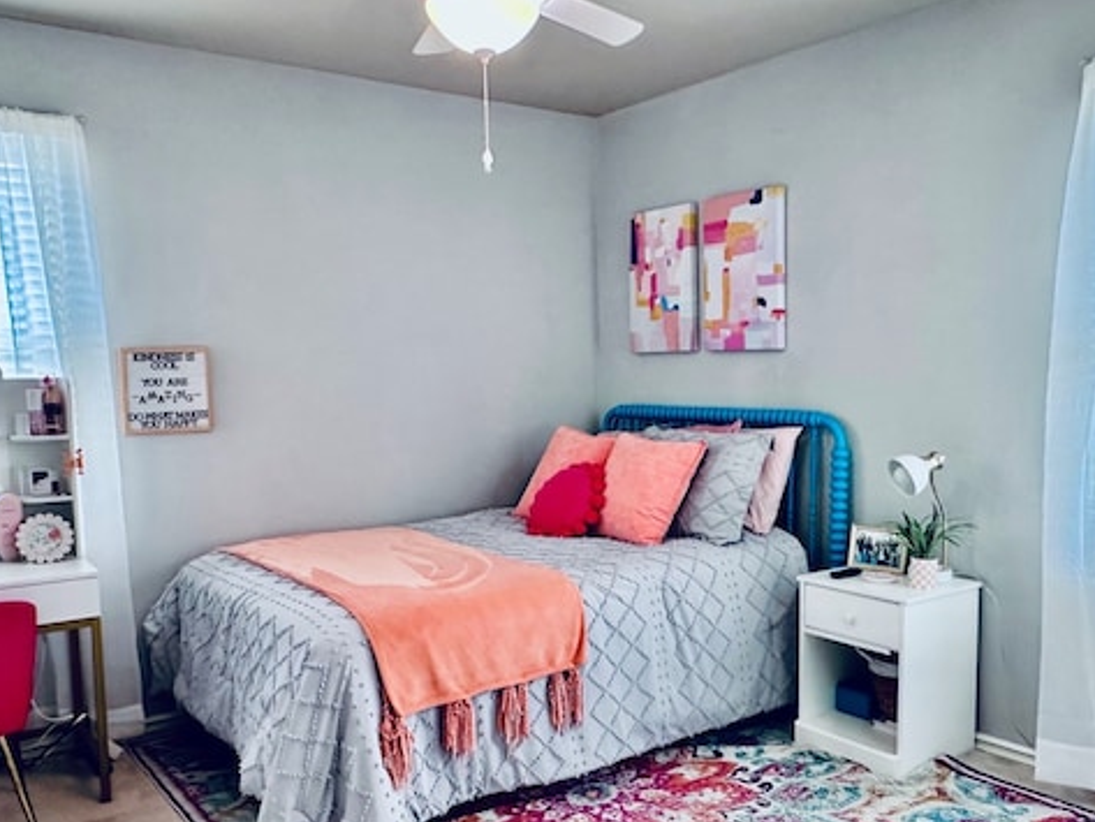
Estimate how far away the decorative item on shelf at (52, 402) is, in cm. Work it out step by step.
Edge pixels: (51, 377), (55, 435)
Real span ≈ 20.2 cm
Span in the image = √((55 − 51)² + (435 − 377)²) = 58 px
Focal length ≈ 960 px
Depth = focal length × real span / span in the image = 960 × 20.2 / 58 = 334.3 cm
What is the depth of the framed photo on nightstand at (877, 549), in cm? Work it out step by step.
Edge pixels: (847, 549), (908, 549)
Real span ≈ 21.8 cm
Span in the image = 908 − 847 = 61 px
Depth = focal length × real span / span in the image = 960 × 21.8 / 61 = 343.1 cm
